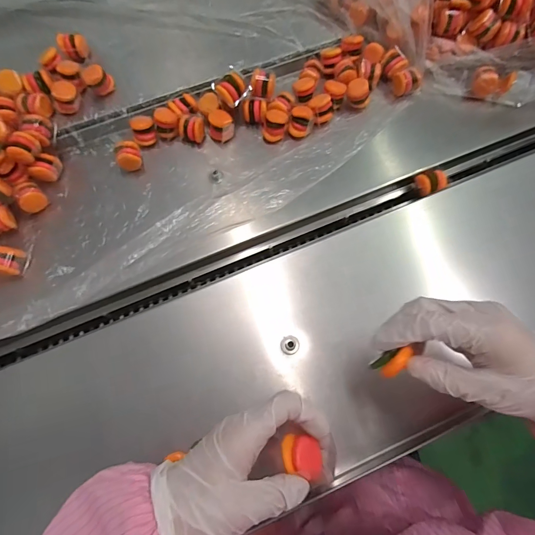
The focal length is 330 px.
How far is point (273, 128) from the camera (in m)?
0.422
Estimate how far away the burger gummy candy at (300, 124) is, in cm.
43.6
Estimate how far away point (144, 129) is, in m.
0.424
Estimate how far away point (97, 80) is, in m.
0.421
